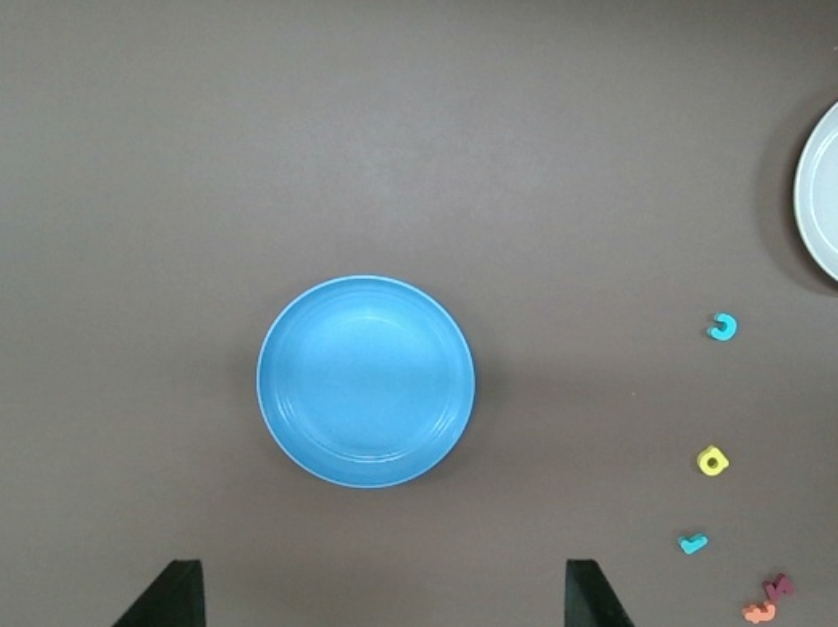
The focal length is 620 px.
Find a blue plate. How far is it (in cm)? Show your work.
Position in the image: (365, 361)
Endpoints: (257, 381), (474, 381)
Span in pixels = 474 - 257 = 217 px
True span ~ 19.8 cm
Distance = focal length * true span / span in pixels = 620 * 19.8 / 217 = 56.6 cm
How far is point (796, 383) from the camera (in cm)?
59.0
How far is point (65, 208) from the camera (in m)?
0.555
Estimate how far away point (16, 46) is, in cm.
53.4
